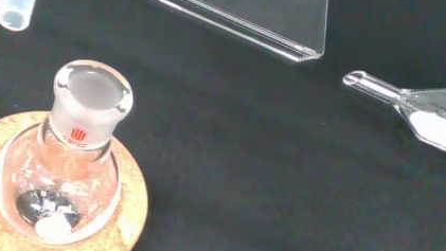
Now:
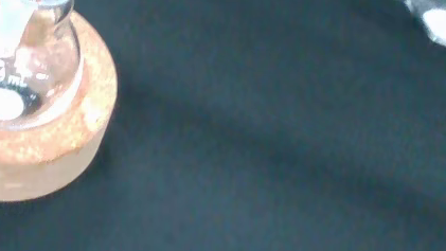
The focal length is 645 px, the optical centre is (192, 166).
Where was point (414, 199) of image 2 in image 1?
out of view
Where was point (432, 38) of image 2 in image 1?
[419, 138]
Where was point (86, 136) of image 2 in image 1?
[123, 250]
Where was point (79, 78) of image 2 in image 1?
[117, 198]
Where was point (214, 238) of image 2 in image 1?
out of view
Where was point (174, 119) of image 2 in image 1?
[191, 221]
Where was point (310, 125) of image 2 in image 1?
[312, 223]
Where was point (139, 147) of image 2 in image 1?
[161, 249]
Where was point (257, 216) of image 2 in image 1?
out of view
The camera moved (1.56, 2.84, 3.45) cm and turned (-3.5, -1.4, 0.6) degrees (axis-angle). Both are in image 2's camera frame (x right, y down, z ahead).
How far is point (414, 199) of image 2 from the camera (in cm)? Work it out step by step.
In image 1: out of view, so can't triangulate
Estimated depth ≈ 31.0 cm
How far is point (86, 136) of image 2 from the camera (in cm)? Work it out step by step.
In image 1: (123, 250)
Lens distortion: small
Corrected for the turn = (123, 250) rotated by (3.5, 1.4, -0.6) degrees = (140, 211)
Disparity in y = 211 - 136 = 75 px
Pixels from centre = 211 - 166 = 45 px
Depth = (focal length * move down - pixels from centre * move ahead) / disparity = (645 * 2.84 - 45 * 3.45) / 75 = (1831.8 - 155.25) / 75 = 1676.55 / 75 = 22.4 cm
